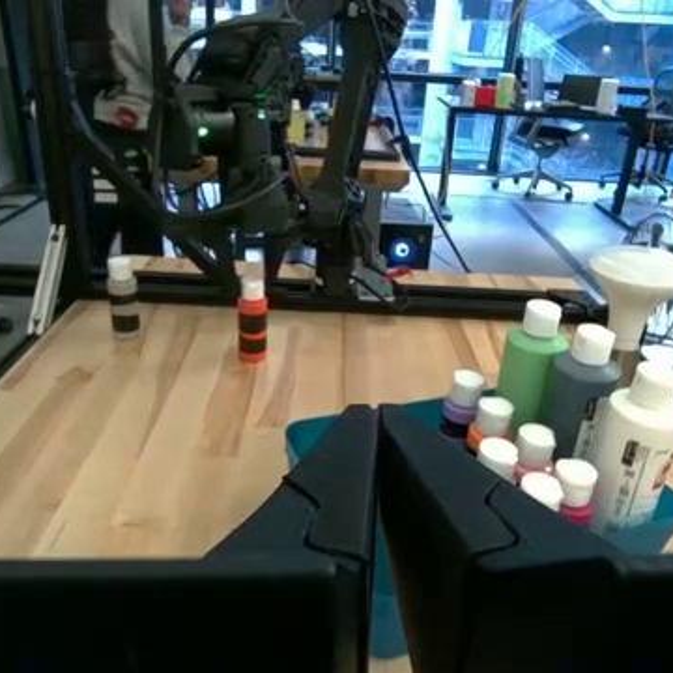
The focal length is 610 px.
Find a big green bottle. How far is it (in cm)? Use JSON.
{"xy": [533, 344], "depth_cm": 48.2}
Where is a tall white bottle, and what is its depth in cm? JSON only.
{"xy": [642, 427], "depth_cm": 39.2}
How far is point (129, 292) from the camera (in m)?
0.72
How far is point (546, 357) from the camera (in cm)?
47.5
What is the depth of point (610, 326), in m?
0.62
